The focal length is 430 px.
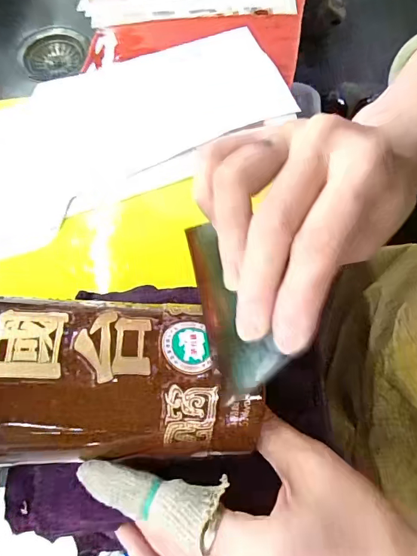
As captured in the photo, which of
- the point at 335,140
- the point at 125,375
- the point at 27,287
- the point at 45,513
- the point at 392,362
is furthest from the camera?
the point at 27,287

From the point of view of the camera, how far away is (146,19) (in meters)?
0.462

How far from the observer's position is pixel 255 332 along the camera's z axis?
18.4cm

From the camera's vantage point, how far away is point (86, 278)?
349 millimetres

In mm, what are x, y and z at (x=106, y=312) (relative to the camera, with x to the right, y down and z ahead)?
(-49, 16, 213)

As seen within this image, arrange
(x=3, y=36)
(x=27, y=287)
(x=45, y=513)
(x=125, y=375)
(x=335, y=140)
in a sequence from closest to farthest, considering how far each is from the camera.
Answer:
1. (x=335, y=140)
2. (x=125, y=375)
3. (x=45, y=513)
4. (x=27, y=287)
5. (x=3, y=36)

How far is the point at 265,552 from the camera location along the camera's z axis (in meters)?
0.178

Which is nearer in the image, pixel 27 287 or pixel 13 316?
pixel 13 316

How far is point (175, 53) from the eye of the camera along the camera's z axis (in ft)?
1.451

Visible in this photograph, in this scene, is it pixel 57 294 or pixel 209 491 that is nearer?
pixel 209 491

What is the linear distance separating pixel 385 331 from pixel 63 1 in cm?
68.0

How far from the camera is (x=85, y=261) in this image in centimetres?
35.2

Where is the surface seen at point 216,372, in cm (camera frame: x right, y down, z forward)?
(0.4, 4.4, 20.5)

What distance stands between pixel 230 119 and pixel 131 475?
373mm

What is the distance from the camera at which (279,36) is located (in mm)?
437

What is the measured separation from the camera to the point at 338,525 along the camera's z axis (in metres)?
0.196

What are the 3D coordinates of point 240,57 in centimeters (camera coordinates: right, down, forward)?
(3.3, -23.1, 43.7)

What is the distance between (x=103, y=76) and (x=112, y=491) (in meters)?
0.388

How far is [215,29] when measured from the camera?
0.448 m

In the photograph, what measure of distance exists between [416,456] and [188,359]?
20.9 centimetres

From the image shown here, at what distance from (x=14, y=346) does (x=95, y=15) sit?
418mm

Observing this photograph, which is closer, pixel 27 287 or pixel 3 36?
pixel 27 287

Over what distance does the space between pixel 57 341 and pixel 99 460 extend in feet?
0.195
